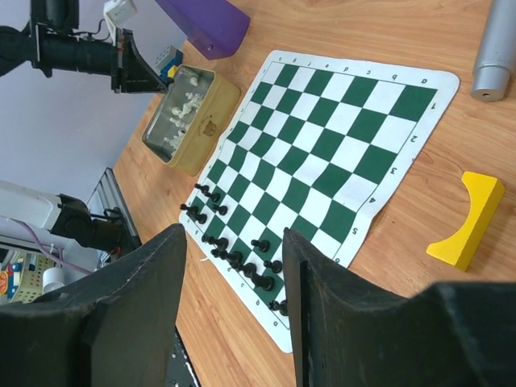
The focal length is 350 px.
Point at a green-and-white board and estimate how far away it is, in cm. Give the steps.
Location: (336, 118)
Edges: (231, 285), (369, 62)
Apparent span = √((369 - 231)² + (285 - 62)²) = 262 px
True span ≈ 33.5 cm
Distance = focal length · true span / apparent span = 350 · 33.5 / 262 = 44.8 cm
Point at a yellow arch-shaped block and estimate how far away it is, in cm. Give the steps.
Location: (452, 250)
Edges: (445, 261), (487, 176)
Apparent span = √((487 - 445)² + (261 - 176)²) = 95 px
True span ≈ 7.4 cm
Distance = focal length · true span / apparent span = 350 · 7.4 / 95 = 27.3 cm
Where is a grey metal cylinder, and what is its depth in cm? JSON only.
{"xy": [507, 24], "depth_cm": 29.2}
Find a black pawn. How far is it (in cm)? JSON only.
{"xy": [274, 265], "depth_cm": 41.7}
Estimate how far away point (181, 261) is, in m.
0.14
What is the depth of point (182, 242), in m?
0.14
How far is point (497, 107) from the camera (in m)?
0.30
